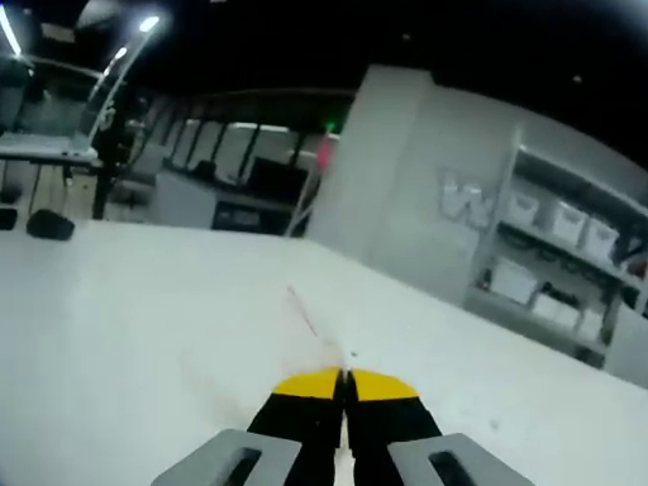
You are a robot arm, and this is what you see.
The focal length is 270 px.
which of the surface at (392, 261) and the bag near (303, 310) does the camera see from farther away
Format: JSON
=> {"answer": "surface at (392, 261)"}
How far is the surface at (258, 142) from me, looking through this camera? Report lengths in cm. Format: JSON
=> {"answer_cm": 379.5}
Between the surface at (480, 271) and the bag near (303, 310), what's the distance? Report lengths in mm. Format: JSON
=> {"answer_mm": 2140}
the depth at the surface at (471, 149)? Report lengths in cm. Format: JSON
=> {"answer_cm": 234.6}
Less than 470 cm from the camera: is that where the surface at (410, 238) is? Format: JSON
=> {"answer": true}
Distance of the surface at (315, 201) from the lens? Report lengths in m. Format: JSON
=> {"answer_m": 2.880}
